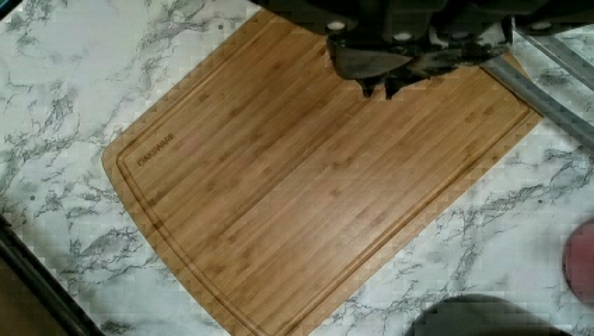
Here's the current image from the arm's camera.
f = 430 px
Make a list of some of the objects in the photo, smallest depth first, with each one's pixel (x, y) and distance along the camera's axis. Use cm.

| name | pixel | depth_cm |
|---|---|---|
| gray metal bar | [502, 70] | 44.2 |
| wooden cutting board | [265, 181] | 46.3 |

